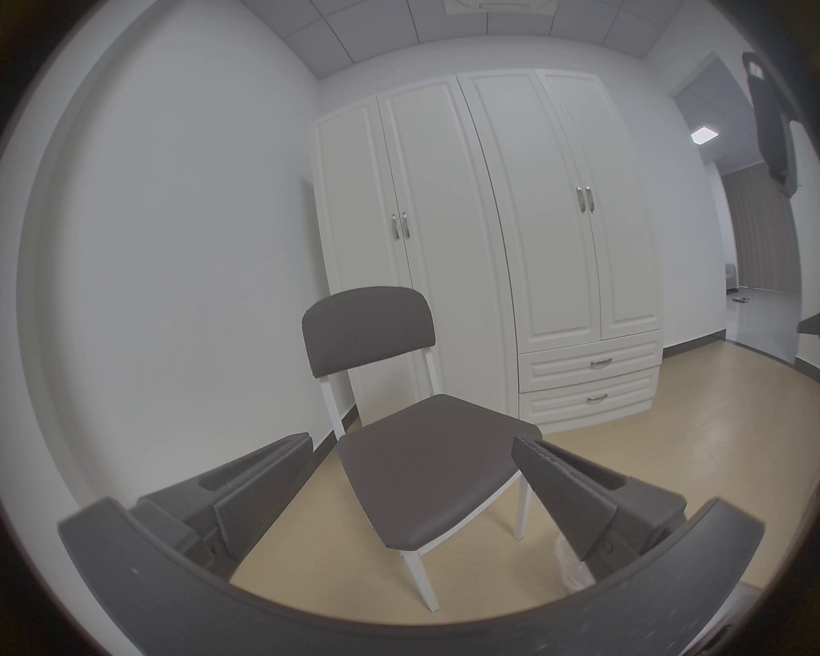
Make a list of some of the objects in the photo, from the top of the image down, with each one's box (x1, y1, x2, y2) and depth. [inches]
white wardrobe: [312, 69, 662, 433]; 30.0 in
brown chair: [302, 287, 541, 612]; 14.7 in

